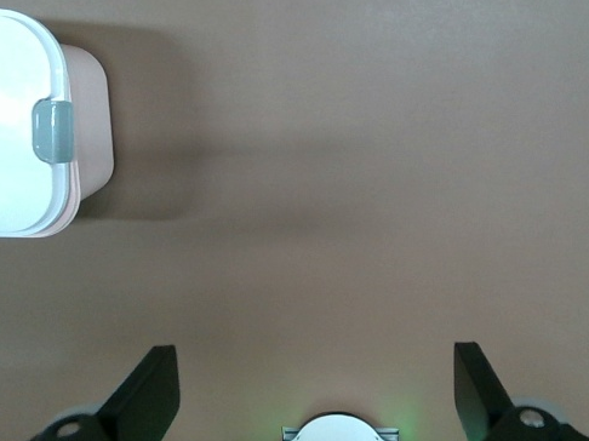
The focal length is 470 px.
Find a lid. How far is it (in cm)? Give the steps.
Location: (15, 112)
Edges: (15, 12), (15, 235)
Apparent size = 235 - 12 = 223 px
Real size: about 23.8 cm
Distance from the camera = focal length * real size / apparent size = 470 * 23.8 / 223 = 50.2 cm
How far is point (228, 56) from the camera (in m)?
0.615
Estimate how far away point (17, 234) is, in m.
0.528
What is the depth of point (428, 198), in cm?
65.2
